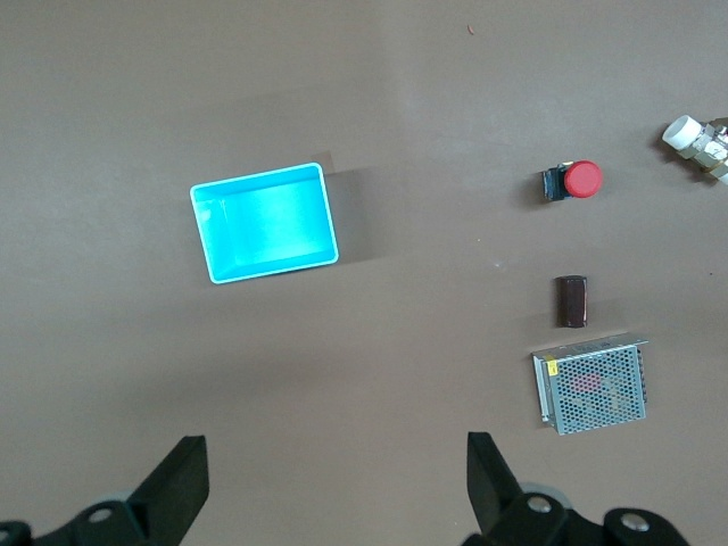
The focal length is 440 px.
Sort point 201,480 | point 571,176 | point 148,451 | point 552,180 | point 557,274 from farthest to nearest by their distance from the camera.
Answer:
point 148,451 > point 557,274 > point 552,180 > point 571,176 > point 201,480

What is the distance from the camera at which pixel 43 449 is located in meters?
0.598

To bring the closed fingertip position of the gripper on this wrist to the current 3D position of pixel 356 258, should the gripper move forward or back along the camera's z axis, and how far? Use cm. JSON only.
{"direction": "forward", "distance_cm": 38.9}

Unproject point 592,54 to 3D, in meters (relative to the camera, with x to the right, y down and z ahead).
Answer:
(0.264, -0.263, 0.514)

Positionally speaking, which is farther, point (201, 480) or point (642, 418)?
point (642, 418)

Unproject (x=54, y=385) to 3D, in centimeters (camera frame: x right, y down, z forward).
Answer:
(-41.9, 14.3, 58.4)

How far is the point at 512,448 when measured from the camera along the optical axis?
58.9cm

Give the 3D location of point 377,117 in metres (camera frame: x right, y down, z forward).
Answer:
(0.011, -0.192, 0.528)

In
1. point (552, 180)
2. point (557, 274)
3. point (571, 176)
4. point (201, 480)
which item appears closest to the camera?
point (201, 480)

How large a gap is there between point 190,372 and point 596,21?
65.9cm

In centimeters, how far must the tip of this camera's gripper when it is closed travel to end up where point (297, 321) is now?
41.0

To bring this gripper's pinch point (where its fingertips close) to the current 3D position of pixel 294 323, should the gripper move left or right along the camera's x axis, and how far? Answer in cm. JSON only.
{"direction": "left", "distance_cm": 8.4}

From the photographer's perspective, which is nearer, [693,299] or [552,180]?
[552,180]

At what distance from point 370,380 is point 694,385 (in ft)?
1.394

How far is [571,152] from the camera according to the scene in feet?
1.742

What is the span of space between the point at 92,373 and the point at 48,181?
0.828ft

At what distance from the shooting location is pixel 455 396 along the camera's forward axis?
579mm

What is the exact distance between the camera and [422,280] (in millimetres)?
556

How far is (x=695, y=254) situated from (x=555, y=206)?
189 mm

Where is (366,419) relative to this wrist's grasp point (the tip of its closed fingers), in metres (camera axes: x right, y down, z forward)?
(0.009, 0.125, 0.421)

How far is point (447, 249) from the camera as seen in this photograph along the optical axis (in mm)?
550

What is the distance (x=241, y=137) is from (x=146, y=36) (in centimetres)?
15.9

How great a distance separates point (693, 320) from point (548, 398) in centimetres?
21.3

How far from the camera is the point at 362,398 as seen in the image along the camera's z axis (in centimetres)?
58.1

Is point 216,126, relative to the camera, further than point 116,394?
No

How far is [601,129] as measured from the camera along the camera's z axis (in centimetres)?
52.6

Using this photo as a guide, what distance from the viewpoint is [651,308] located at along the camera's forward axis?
1.831 feet
